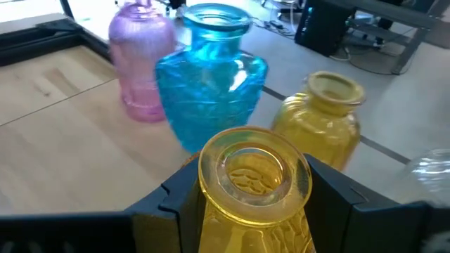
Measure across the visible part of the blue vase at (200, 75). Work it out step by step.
Real size: about 8.4 cm
Opposite edges: (158, 90), (259, 57)
Apparent size = sqrt((259 - 158)^2 + (90 - 57)^2) = 106 px
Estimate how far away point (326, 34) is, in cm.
238.2
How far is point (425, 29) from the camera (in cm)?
218.3
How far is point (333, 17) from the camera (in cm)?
227.2
